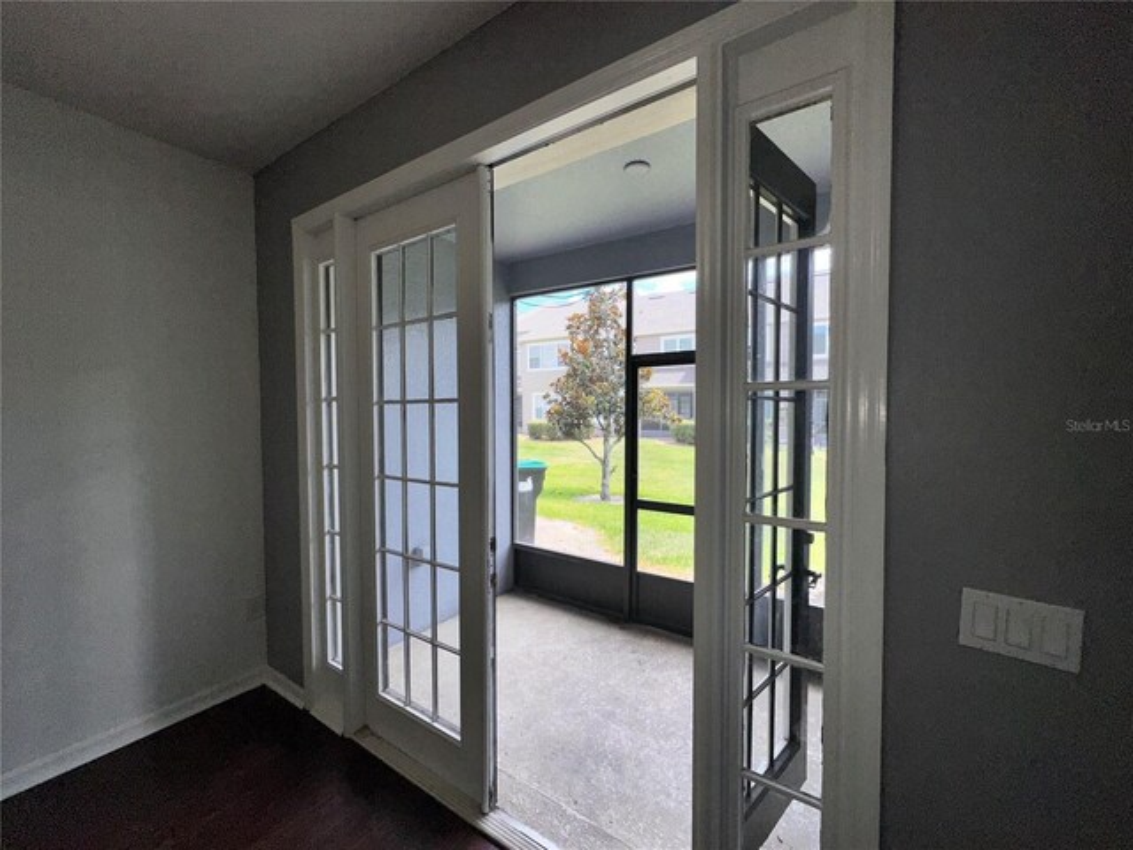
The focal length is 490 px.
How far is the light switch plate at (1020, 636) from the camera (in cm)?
85.7
